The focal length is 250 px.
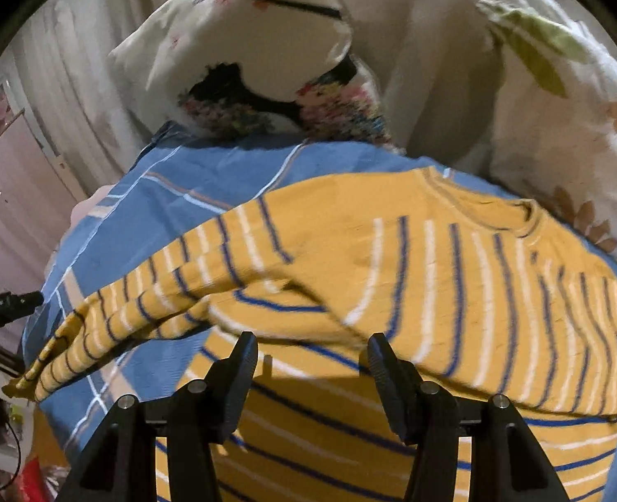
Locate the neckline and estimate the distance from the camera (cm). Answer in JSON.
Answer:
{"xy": [481, 197], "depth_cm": 20.7}

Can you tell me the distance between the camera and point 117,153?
516mm

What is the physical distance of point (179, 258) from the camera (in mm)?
213

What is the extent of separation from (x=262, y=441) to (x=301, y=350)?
0.065 m

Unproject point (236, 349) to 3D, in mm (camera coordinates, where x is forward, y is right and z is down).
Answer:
(93, -29, 39)

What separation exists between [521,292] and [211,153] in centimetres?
38.4

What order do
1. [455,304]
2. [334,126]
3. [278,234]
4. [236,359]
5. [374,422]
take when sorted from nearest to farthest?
[236,359]
[374,422]
[455,304]
[278,234]
[334,126]

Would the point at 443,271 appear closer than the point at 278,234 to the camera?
Yes

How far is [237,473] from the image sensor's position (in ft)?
0.350

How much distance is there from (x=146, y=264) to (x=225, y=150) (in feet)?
0.625

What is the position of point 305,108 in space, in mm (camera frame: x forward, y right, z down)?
(261, -4, -165)

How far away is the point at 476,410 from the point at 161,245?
0.280m

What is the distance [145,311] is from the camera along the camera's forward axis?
159mm

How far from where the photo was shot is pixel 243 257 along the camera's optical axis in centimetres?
17.9

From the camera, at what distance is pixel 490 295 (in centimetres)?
12.9

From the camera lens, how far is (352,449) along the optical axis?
10.8 cm

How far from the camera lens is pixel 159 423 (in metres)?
0.053

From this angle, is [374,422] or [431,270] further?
[431,270]
